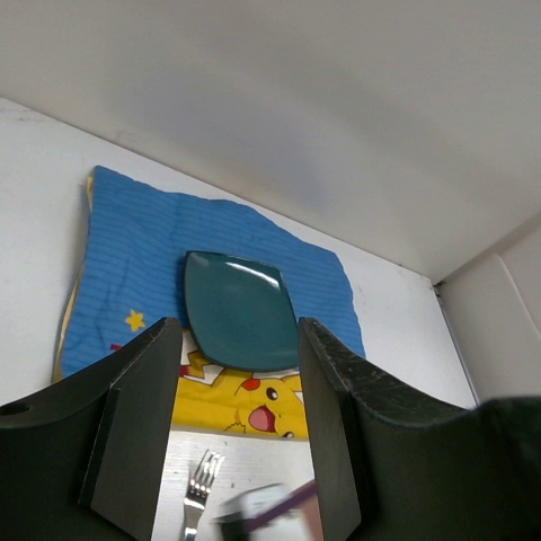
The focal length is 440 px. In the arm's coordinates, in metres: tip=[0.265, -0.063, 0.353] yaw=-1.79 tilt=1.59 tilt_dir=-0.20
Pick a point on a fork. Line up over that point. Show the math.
Fork: pixel (202, 479)
Going straight down, the gripper lands at: (31, 519)
Offset right in the image ≈ 0.159 m
Offset up in the image ≈ 0.058 m
Image right, in the arm's axes = (cos(yaw), sin(yaw)) = (cos(-1.79), sin(-1.79)) = (-0.217, -0.976)
Image up, in the arm's axes = (-sin(yaw), cos(yaw)) = (0.976, -0.217)
Move = offset right * image right + offset up * image up = 0.159 * (-0.217, -0.976) + 0.058 * (0.976, -0.217) = (0.022, -0.168) m
New position = tip + move = (0.265, -0.063) + (0.022, -0.168) = (0.287, -0.231) m
Length of the move = sqrt(0.022^2 + (-0.168)^2) = 0.169 m
Lined up to begin with (within 0.02 m)? 0.169 >= 0.02, so no
